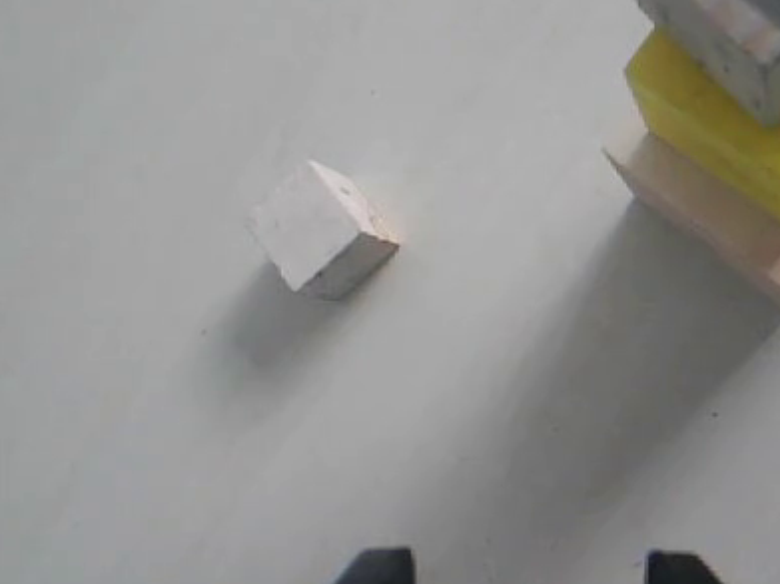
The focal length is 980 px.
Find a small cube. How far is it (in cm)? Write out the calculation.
Position in the image: (320, 232)
Opposite edges: (281, 185), (360, 283)
Span in the image = sqrt((360 - 281)**2 + (283 - 185)**2) = 126 px
Real span ~ 5.3 cm
Depth = focal length * real span / span in the image = 980 * 5.3 / 126 = 41.2 cm
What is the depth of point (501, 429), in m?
0.414
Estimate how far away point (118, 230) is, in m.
0.464
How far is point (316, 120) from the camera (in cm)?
44.0
